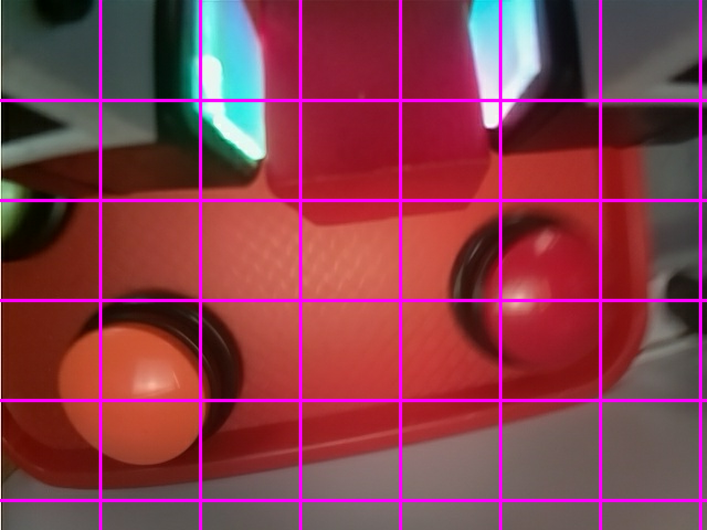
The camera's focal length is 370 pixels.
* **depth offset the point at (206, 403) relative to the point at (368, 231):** -3.0 centimetres.
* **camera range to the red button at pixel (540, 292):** 18.9 centimetres.
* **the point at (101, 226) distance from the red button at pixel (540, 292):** 24.0 centimetres.
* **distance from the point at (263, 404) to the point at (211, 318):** 6.0 centimetres.
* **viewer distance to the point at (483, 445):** 21.6 centimetres.
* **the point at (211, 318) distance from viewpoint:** 19.5 centimetres.
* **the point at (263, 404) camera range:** 21.1 centimetres.
